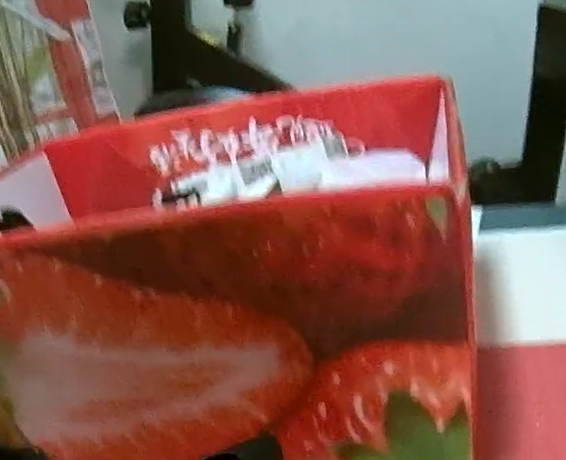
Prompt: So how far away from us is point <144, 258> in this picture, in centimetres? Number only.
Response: 23.1

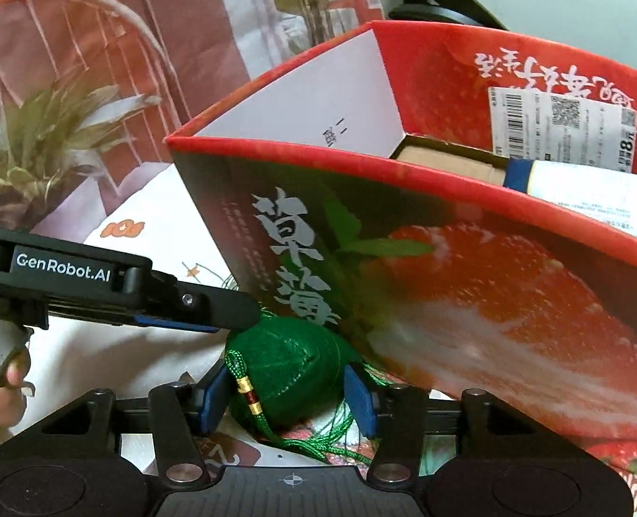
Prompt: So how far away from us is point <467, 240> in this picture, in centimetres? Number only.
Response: 8.5

